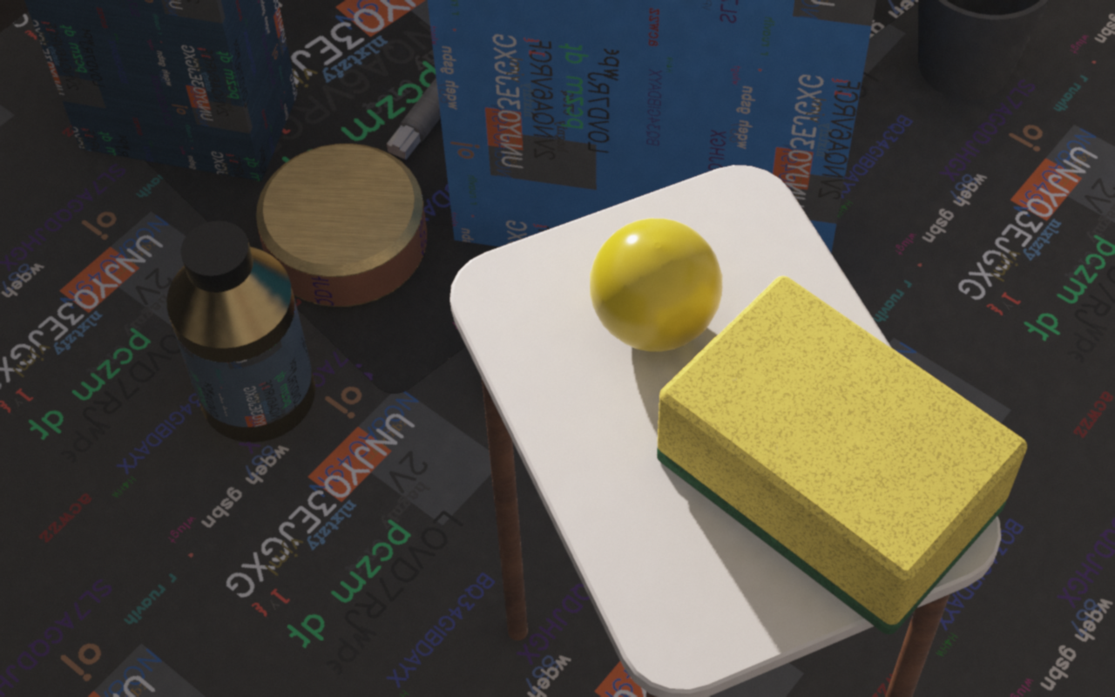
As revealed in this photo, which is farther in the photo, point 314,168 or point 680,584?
point 314,168

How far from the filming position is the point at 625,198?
0.902m

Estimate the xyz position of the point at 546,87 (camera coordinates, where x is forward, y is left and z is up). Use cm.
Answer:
(84.4, 0.5, 12.0)

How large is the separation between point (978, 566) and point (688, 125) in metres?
0.344

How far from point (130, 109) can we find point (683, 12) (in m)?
0.326

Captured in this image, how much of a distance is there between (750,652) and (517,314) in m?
0.140

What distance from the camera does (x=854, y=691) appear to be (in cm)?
82.0

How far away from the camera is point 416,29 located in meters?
1.042

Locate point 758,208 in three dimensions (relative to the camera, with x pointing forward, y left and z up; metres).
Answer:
(0.631, -0.069, 0.048)

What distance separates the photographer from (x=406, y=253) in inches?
36.44

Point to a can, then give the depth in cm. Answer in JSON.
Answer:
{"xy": [343, 224], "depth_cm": 92.4}

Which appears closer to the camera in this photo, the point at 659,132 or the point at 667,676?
the point at 667,676

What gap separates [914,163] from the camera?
983 mm

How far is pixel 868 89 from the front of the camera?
1.012 meters

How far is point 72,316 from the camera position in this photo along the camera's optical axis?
0.939 meters

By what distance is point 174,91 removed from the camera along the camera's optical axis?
3.068ft

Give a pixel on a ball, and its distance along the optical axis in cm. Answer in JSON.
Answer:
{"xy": [656, 284], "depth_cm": 56.6}

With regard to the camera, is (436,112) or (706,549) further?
(436,112)

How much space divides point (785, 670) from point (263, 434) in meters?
0.275
